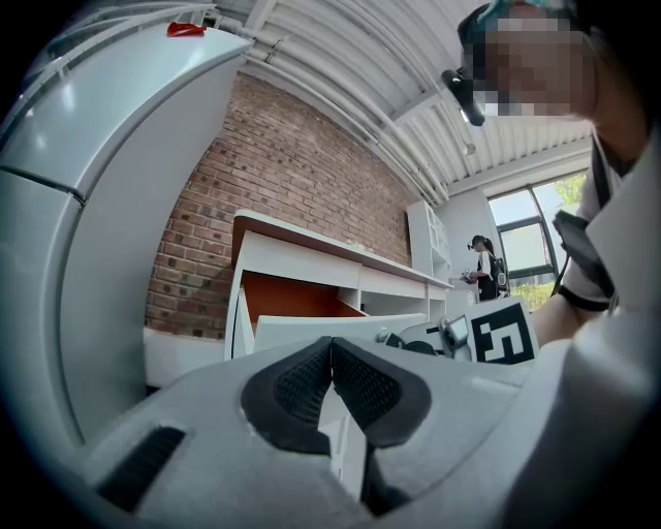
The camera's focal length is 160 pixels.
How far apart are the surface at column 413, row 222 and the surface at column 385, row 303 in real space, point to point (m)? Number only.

1.41

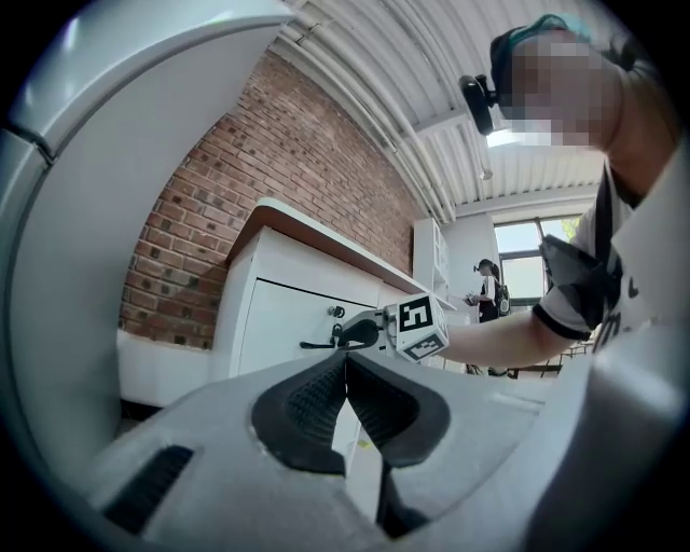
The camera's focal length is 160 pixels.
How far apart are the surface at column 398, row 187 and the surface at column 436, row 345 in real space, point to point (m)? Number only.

2.19

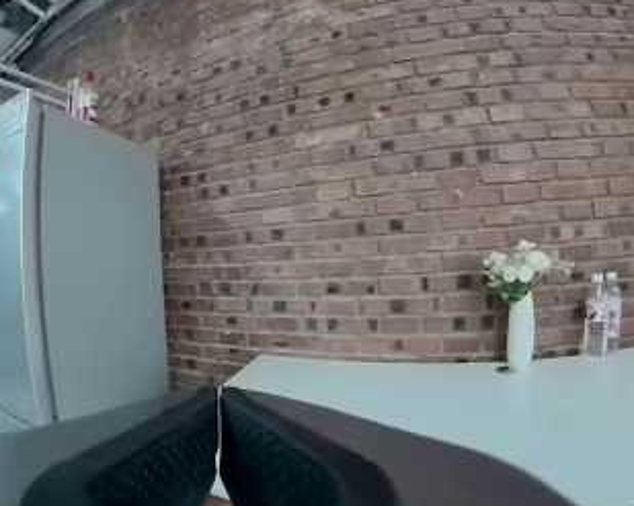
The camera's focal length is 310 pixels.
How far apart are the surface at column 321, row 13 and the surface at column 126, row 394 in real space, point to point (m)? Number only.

1.45

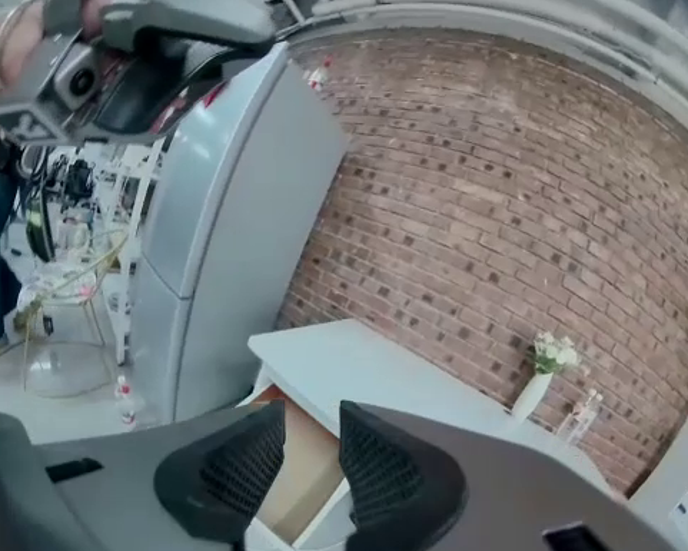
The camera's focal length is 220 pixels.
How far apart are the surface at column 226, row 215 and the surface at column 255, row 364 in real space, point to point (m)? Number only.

0.84

